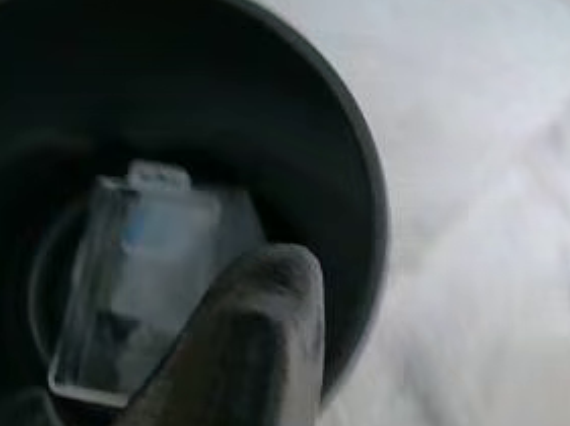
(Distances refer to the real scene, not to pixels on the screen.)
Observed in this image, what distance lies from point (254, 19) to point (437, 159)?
0.331 metres

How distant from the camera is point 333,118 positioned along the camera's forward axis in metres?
0.463

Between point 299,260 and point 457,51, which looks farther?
point 457,51

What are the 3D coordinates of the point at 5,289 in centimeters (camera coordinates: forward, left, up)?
(64.0, 21.1, -5.8)

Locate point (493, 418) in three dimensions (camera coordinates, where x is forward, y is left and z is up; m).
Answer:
(0.693, -0.178, -0.175)

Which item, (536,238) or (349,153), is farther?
(536,238)

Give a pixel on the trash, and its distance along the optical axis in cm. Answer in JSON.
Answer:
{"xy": [143, 282], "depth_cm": 69.0}

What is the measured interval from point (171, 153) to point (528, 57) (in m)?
0.345

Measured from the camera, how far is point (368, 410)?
687mm

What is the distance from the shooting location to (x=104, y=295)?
2.259 ft

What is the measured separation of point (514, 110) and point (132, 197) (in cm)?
35.2

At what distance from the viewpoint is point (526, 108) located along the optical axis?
2.474 ft

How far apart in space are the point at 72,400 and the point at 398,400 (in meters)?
0.264

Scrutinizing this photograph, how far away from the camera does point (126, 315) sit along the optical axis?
685 millimetres

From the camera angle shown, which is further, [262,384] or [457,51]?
[457,51]

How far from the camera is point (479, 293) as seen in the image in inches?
28.17

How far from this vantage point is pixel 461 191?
0.734 m

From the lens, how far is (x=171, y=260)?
0.692 metres
